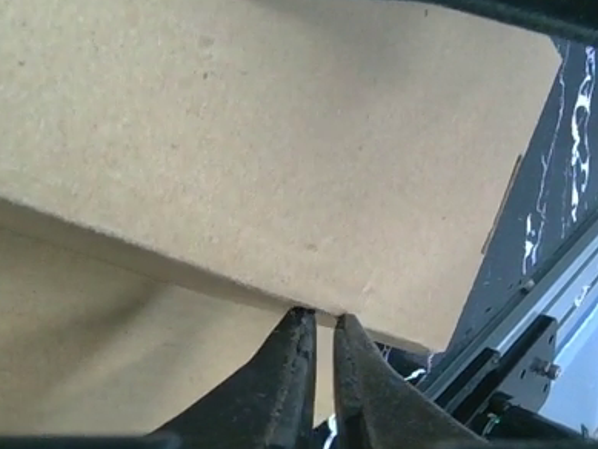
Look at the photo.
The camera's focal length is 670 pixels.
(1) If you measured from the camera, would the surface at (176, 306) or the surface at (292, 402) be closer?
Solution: The surface at (292, 402).
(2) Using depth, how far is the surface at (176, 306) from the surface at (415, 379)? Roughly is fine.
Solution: Approximately 154 millimeters.
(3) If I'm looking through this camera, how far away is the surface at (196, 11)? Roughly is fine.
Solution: Approximately 93 millimeters.
